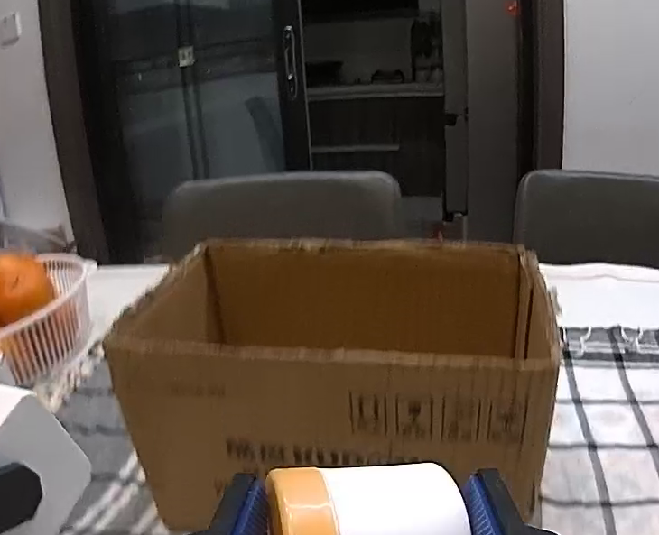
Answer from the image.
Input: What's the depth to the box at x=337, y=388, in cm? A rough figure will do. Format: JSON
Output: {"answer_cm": 24}
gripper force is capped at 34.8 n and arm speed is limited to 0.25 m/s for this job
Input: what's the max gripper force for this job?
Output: 34.8 n
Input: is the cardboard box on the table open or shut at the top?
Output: open at the top
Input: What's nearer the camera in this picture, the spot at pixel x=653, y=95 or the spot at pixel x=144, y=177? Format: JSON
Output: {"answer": "spot at pixel x=653, y=95"}
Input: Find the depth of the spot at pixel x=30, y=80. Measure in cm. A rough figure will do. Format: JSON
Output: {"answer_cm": 162}
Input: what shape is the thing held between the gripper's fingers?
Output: a cylinder lying on its side
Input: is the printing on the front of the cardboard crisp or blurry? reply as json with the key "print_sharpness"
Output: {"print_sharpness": "blurry"}
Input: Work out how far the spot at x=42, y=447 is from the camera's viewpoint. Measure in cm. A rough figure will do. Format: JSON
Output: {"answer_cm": 15}
